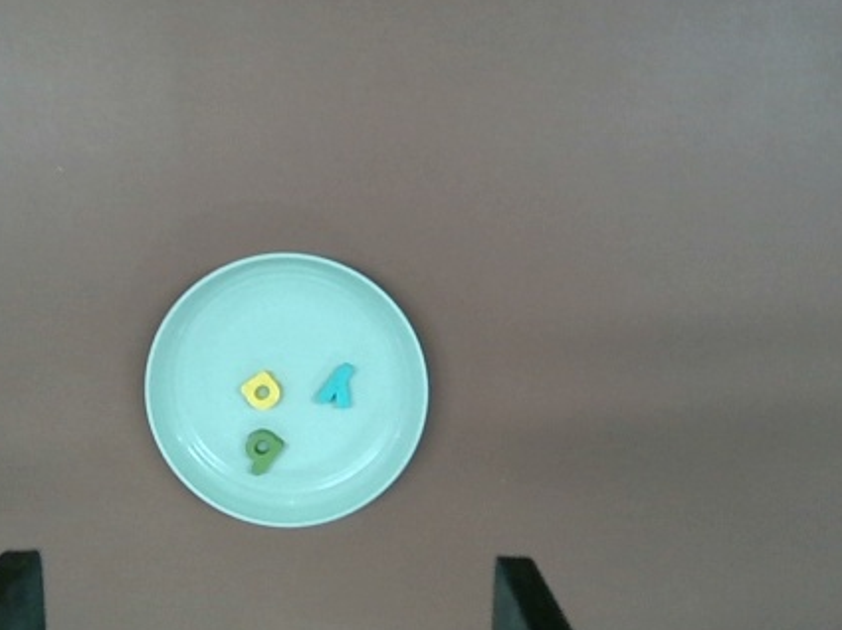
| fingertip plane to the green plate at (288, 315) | 0.387 metres |
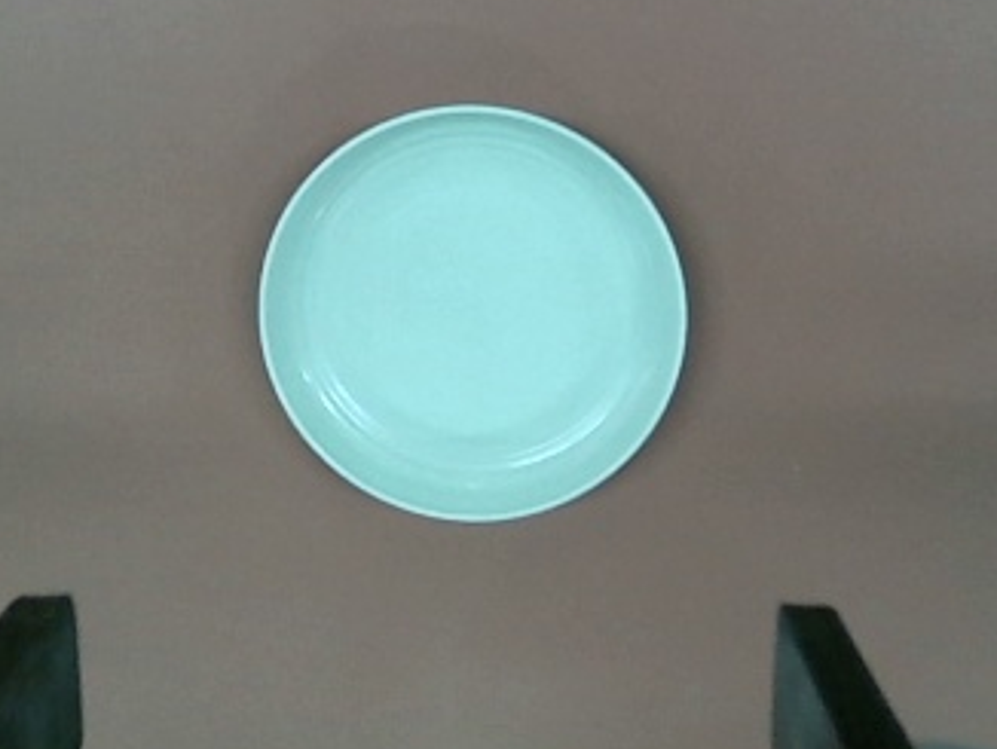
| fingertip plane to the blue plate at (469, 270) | 0.401 metres |
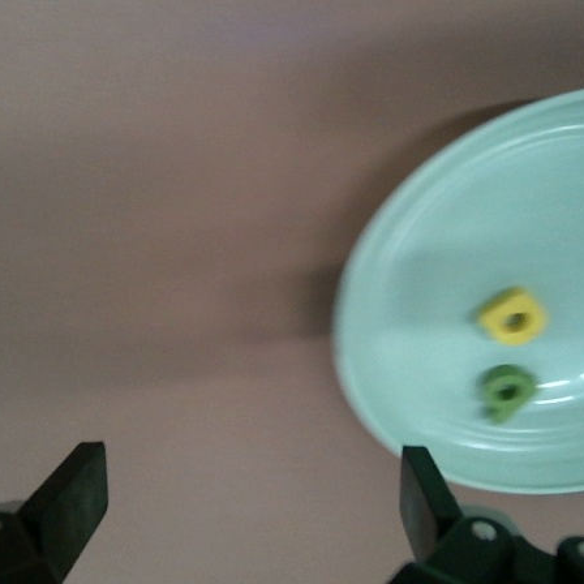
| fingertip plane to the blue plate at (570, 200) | 0.051 metres |
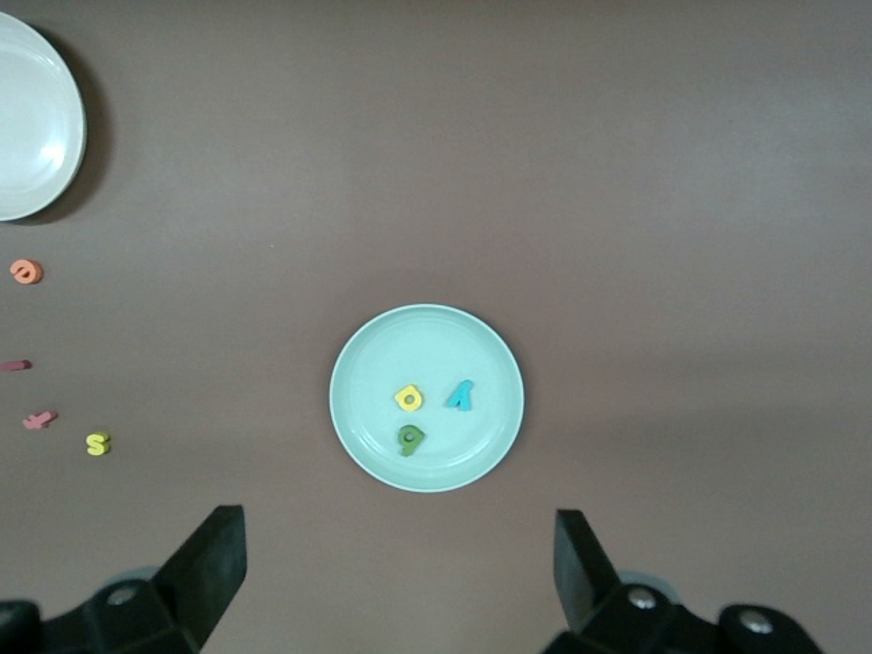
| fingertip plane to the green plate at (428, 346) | 0.387 metres |
